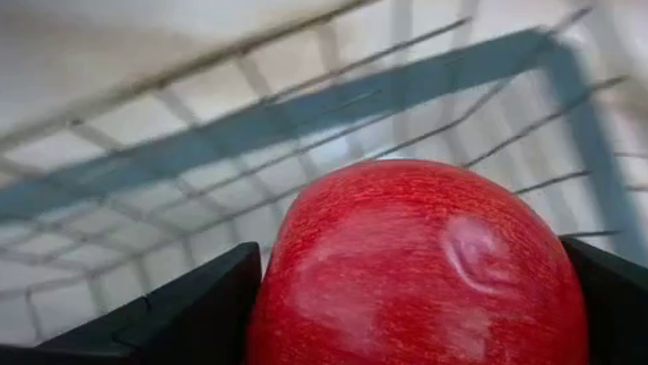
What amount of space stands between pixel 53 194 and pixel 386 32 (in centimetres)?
22.2

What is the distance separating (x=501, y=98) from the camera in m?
0.250

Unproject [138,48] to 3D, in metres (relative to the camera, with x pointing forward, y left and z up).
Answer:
(0.273, 0.113, 0.082)

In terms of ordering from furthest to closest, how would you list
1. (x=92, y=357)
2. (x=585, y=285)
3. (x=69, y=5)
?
1. (x=69, y=5)
2. (x=585, y=285)
3. (x=92, y=357)

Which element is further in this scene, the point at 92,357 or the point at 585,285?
the point at 585,285

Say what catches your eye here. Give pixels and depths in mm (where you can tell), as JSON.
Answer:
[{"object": "apple", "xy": [416, 291], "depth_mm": 74}, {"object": "basket wire", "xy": [333, 91]}]

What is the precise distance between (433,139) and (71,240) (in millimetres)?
222

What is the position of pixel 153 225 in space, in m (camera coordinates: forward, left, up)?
(0.259, 0.099, -0.026)

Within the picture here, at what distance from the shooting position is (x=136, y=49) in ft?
0.895

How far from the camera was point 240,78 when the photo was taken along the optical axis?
0.265 metres

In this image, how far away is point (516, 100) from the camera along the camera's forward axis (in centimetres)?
24.9

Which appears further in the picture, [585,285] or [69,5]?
[69,5]

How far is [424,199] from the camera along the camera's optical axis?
81 mm

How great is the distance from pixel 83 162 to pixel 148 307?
228mm

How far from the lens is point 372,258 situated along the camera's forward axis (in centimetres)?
7.7

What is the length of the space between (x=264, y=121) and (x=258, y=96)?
1.6 centimetres

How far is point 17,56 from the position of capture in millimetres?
279

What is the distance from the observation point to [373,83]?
258 mm
